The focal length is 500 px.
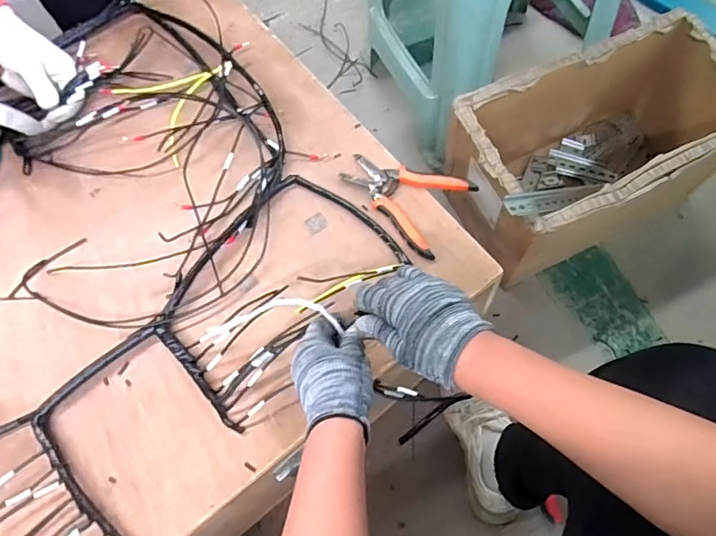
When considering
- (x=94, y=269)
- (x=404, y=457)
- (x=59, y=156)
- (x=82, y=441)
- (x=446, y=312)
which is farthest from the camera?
(x=404, y=457)

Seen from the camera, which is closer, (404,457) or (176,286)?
(176,286)

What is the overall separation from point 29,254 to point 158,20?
1.202 ft

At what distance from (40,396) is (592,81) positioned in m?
0.880

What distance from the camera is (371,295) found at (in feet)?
1.429

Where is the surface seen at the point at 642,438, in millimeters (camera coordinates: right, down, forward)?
(199, 120, 316)

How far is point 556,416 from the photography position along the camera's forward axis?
35.2 centimetres

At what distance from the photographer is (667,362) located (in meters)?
0.430

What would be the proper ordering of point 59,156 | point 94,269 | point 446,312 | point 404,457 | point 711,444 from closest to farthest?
point 711,444 < point 446,312 < point 94,269 < point 59,156 < point 404,457

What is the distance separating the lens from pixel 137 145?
695 millimetres

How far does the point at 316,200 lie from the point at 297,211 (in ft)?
0.090

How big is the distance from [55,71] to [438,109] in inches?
21.51

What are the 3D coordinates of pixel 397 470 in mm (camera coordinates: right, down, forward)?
(68, 324, 782)

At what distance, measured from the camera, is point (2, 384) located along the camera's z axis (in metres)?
0.595

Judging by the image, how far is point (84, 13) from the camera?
0.775 meters

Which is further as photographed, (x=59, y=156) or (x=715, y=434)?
(x=59, y=156)

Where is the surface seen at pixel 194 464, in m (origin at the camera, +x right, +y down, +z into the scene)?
(-0.161, 0.202, 0.534)

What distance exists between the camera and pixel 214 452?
536 millimetres

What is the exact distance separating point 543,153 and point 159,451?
0.812 meters

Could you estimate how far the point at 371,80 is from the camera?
1.069 metres

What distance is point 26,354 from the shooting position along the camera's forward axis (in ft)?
1.981

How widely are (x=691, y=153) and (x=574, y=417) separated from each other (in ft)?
1.769

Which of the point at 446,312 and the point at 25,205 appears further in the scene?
the point at 25,205
